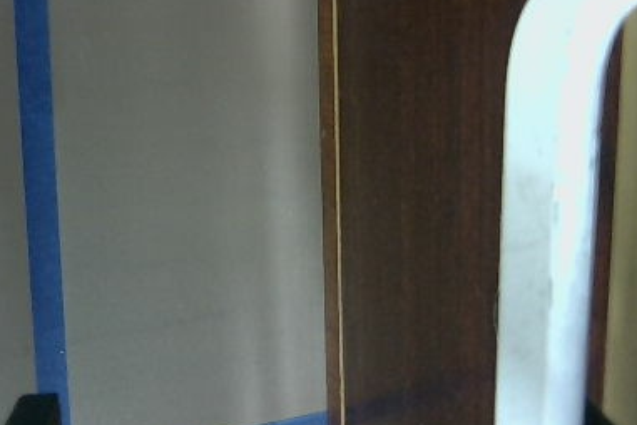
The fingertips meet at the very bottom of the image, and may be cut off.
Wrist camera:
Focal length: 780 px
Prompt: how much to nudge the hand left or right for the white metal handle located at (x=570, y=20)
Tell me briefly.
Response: Probably 4.0 cm right.

